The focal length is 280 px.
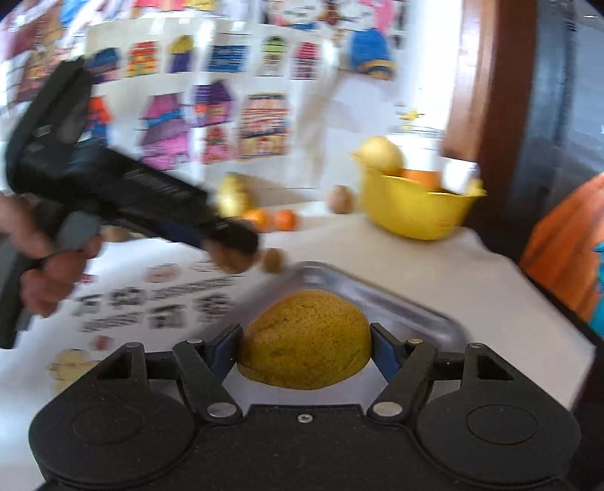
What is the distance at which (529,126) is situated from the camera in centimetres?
42.1

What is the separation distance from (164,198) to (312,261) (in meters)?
0.20

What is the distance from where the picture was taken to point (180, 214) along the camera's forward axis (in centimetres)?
14.4

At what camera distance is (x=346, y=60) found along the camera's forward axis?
0.36 meters

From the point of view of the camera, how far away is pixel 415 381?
6.6 cm

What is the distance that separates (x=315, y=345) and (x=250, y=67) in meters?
0.36

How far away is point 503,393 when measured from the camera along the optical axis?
5.3cm

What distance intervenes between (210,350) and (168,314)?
0.17m

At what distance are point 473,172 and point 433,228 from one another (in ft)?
0.39

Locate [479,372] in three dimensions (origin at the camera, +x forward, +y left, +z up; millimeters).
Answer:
(74, -57, -36)

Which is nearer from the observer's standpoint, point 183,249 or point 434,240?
point 183,249

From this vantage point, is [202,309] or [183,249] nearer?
[202,309]

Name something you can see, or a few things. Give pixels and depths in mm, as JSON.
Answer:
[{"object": "metal tray", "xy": [415, 314], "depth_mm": 252}]

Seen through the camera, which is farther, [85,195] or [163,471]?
[85,195]

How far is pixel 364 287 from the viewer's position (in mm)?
281

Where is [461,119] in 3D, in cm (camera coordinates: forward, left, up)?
(38.7, -26.9, 24.4)

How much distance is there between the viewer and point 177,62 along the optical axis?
26.4 cm

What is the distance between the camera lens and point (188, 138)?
0.33m
